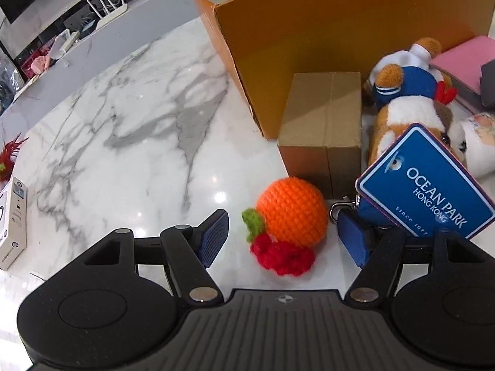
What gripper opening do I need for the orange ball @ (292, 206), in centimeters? 3.9cm.
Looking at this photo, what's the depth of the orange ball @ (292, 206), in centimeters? 13.7cm.
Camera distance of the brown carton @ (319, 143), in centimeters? 13.5cm.
